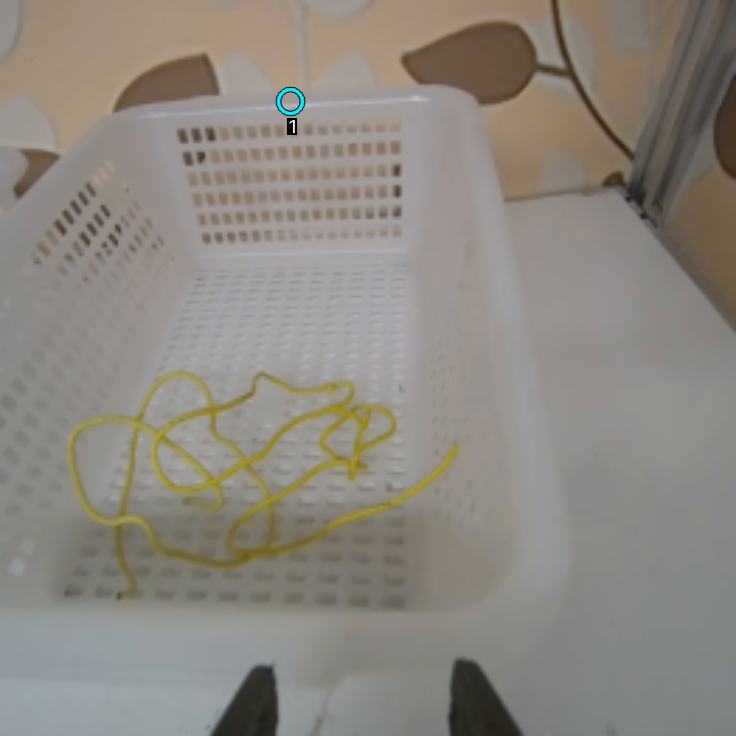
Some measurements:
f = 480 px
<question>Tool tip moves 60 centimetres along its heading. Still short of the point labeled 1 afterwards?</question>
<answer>no</answer>
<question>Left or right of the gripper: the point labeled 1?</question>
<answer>left</answer>
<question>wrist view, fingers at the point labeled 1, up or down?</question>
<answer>up</answer>
